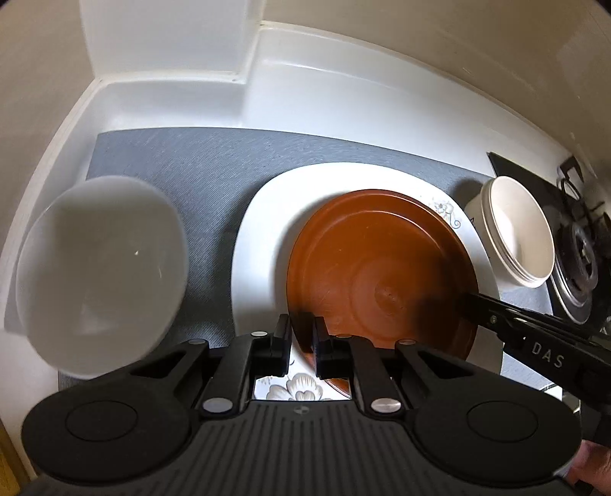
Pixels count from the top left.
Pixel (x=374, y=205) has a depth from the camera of 18.7 centimeters.
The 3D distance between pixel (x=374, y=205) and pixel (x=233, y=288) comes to 10.4 centimeters.
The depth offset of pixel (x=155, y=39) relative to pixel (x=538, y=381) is -6.8 centimeters.
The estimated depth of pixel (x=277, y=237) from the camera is 16.9 centimeters.
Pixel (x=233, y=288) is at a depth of 15.1 centimeters.
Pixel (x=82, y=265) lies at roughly 13.3 centimeters from the camera.
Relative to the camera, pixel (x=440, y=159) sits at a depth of 30.5 centimeters.
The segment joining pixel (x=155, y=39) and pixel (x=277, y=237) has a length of 19.2 centimeters.
